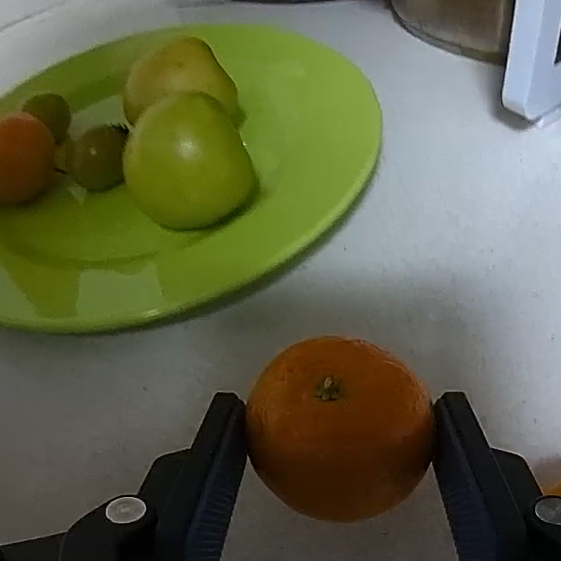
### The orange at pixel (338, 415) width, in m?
approx. 0.038 m

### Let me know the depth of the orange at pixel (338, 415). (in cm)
approx. 10.3 cm

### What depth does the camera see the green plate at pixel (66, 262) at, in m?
approx. 0.194 m

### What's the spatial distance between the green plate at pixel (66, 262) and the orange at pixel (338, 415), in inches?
approx. 5.6 in

